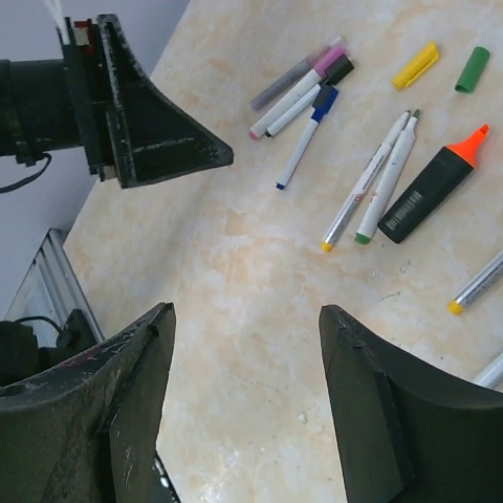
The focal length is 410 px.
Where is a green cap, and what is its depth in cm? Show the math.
Position in the image: (473, 70)
Opposite edges: (462, 91), (483, 48)
Span in pixels = √((483 − 462)² + (91 − 48)²) = 48 px
Actual span ≈ 3.4 cm
Distance from the camera = focal length × actual span ÷ span in pixels = 410 × 3.4 ÷ 48 = 29.0 cm
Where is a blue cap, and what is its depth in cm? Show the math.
Position in the image: (324, 102)
Opposite edges: (315, 120), (331, 86)
Span in pixels = √((331 − 315)² + (120 − 86)²) = 38 px
Actual span ≈ 3.3 cm
Distance from the camera = focal length × actual span ÷ span in pixels = 410 × 3.3 ÷ 38 = 35.6 cm
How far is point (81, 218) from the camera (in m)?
0.667
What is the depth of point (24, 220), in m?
0.704
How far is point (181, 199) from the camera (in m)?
0.500
